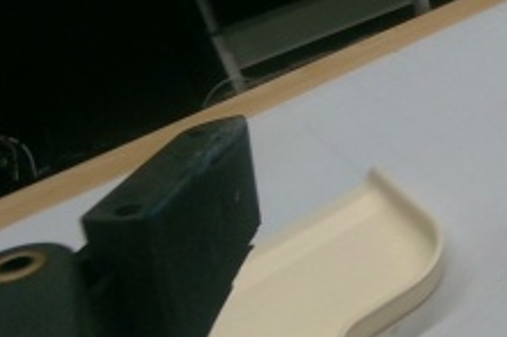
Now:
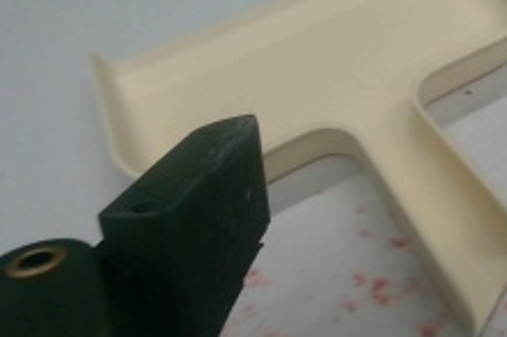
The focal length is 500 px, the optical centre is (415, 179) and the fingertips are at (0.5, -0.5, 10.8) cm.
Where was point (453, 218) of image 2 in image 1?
out of view
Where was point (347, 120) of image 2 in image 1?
out of view
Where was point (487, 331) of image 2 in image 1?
out of view
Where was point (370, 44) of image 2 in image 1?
[312, 292]
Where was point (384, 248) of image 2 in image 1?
out of view
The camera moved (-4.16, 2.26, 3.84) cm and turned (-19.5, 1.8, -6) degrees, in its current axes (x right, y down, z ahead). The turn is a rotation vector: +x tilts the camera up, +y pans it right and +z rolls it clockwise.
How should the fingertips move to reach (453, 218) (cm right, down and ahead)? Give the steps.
Match in image 1: out of view, so can't triangulate
Depth ≈ 17.0 cm
Right of the camera = (x − centre x) × depth ÷ focal length = (453 − 415) × 17.0 ÷ 500 = 1.3 cm
Down from the camera = (y − centre y) × depth ÷ focal length = (218 − 179) × 17.0 ÷ 500 = 1.3 cm
Offset = (right, down, depth) − fingertips = (1.3, 1.3, 17.0) − (0.5, -0.5, 10.8) = (0.8, 1.8, 6.2) cm
If I closed now, would that point be between the fingertips? no
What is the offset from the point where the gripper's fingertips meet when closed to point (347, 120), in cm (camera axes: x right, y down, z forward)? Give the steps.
Match in image 1: out of view, so can't triangulate
Depth ≈ 19.8 cm
Right of the camera = (x − centre x) × depth ÷ focal length = (347 − 415) × 19.8 ÷ 500 = -2.7 cm
Down from the camera = (y − centre y) × depth ÷ focal length = (120 − 179) × 19.8 ÷ 500 = -2.3 cm
Offset = (right, down, depth) − fingertips = (-2.7, -2.3, 19.8) − (0.5, -0.5, 10.8) = (-3.2, -1.8, 9.0) cm
If I closed now, would that point be between the fingertips? no
